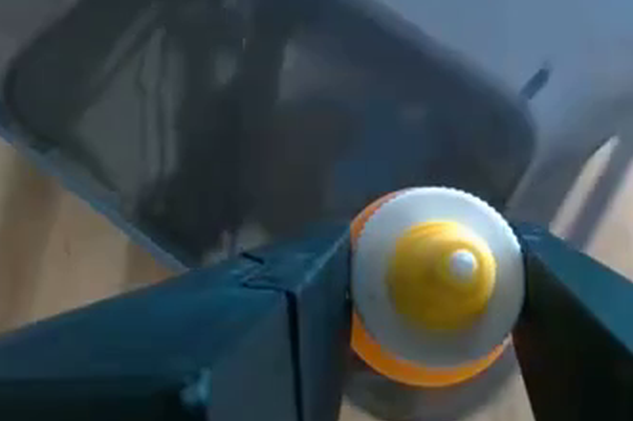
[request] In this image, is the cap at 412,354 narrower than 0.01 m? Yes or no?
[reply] no
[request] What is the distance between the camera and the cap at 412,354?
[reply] approx. 0.086 m
